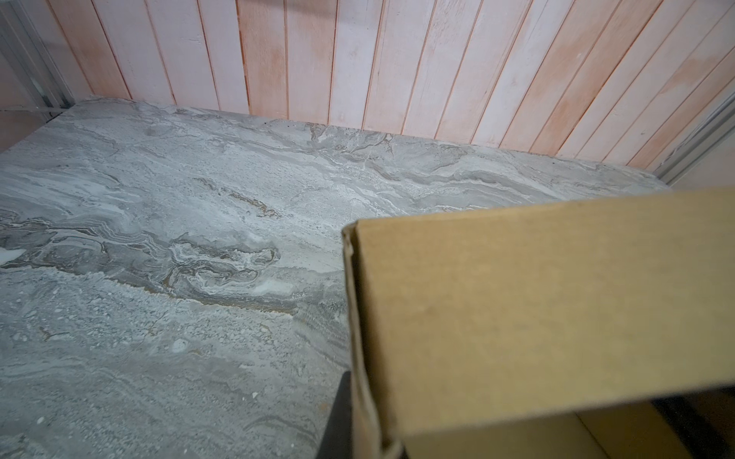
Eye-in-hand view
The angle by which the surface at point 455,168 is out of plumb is 90°.
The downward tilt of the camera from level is 44°.
